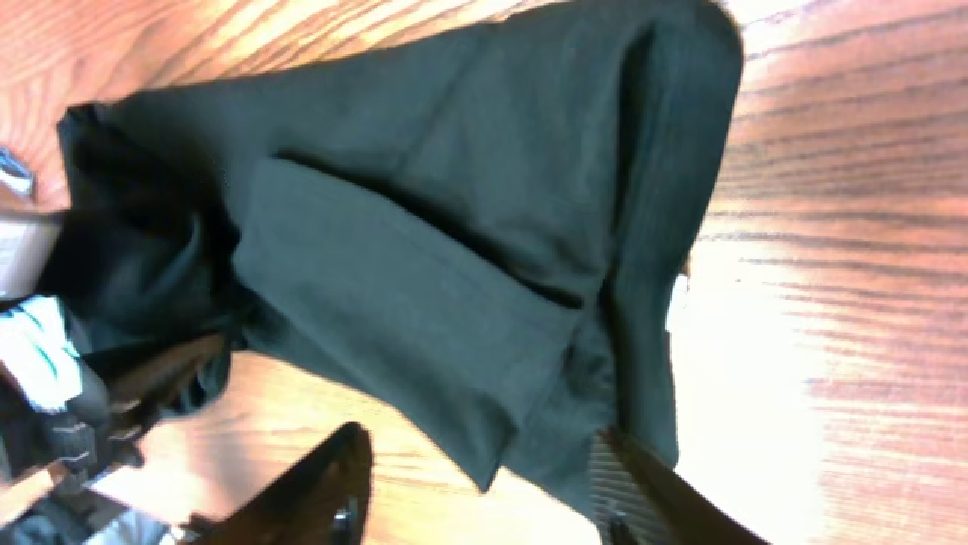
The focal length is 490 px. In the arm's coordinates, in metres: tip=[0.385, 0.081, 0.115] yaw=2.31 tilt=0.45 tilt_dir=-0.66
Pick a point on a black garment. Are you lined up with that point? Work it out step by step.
Black garment: pixel (418, 206)
Going straight down, the gripper lands at: (598, 253)
Gap right in the image ≈ -0.080 m
Gap up in the image ≈ -0.002 m
Image right, in the arm's axes = (cos(yaw), sin(yaw)) = (cos(2.31), sin(2.31)) = (-0.674, 0.739)
Image up, in the arm's axes = (-sin(yaw), cos(yaw)) = (-0.739, -0.674)
Move = gap right × image right + gap up × image up = -0.080 × (-0.674, 0.739) + (-0.002) × (-0.739, -0.674) = (0.055, -0.058) m
New position = tip + move = (0.385, 0.081) + (0.055, -0.058) = (0.440, 0.023) m
Length of the move = √(0.055² + (-0.058)²) = 0.080 m
Lined up (within 0.02 m)? 0.080 ≥ 0.02, so no
